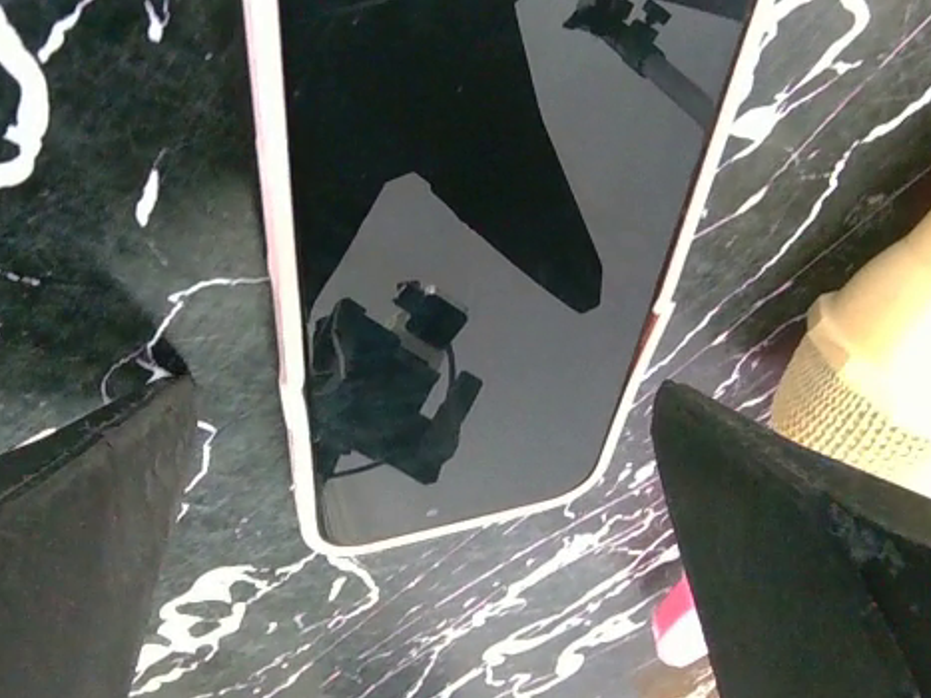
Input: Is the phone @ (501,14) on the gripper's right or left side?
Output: right
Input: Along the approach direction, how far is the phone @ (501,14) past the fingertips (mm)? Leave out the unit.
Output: 14
